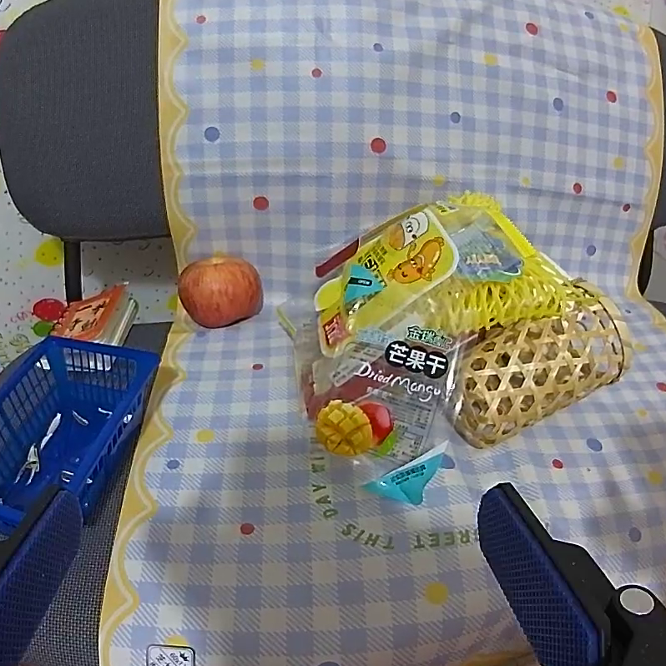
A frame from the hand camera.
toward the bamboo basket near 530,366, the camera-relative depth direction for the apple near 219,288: closer
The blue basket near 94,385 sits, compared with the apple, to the left in the photo.
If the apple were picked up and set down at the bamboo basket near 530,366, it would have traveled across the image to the right.
